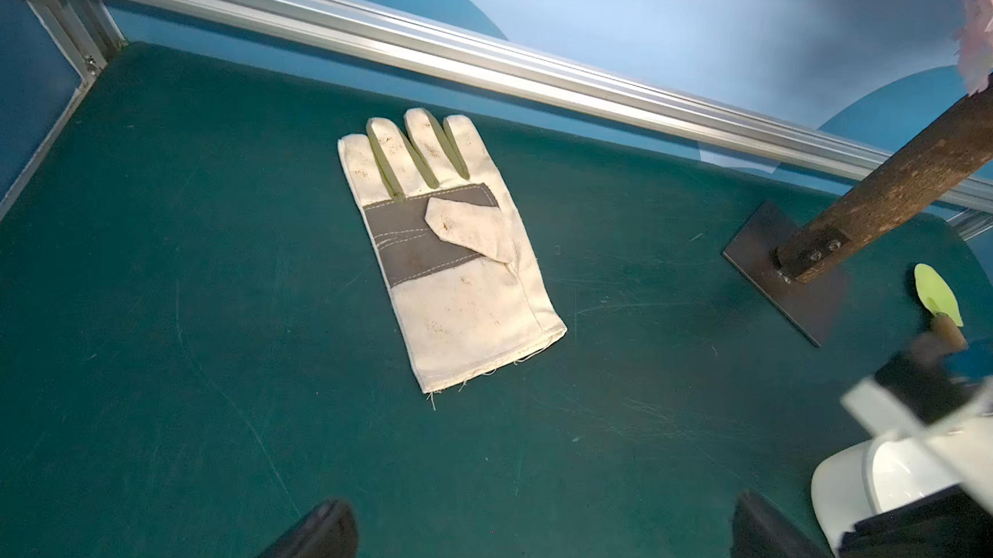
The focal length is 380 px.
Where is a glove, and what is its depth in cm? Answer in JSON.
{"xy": [478, 318], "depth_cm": 30.8}
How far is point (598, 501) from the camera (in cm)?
27.7
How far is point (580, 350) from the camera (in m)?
0.325
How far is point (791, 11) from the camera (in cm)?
35.8
